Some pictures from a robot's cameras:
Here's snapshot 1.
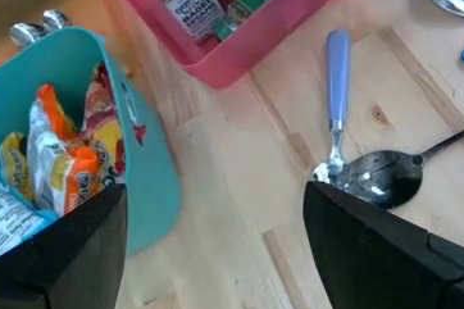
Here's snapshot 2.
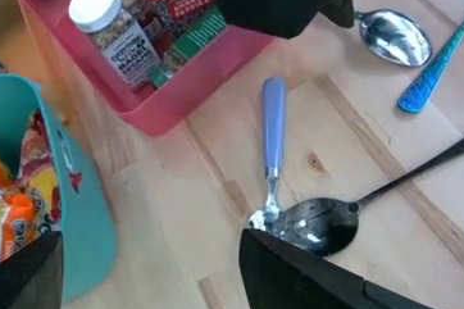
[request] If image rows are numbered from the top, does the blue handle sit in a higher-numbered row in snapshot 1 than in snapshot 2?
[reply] no
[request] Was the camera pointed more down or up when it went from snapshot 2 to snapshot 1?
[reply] down
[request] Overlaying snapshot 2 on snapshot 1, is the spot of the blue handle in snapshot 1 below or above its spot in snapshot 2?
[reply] above
